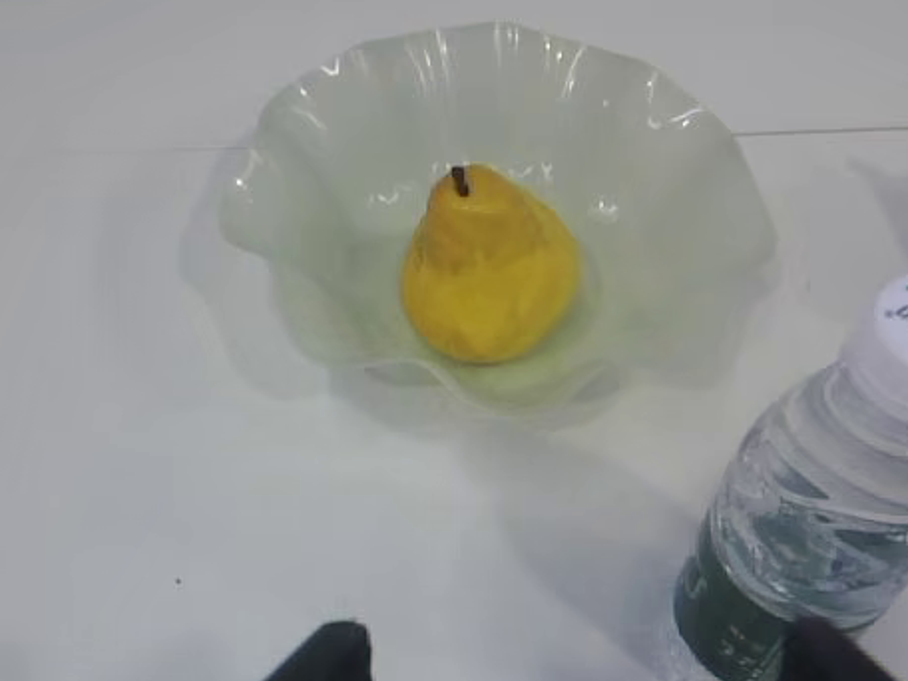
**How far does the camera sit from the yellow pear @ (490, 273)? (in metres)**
0.366 metres

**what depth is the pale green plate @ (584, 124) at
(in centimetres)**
45.5 centimetres

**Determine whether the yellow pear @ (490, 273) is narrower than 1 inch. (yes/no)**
No

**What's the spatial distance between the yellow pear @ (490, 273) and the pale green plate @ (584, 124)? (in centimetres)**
12.7 centimetres

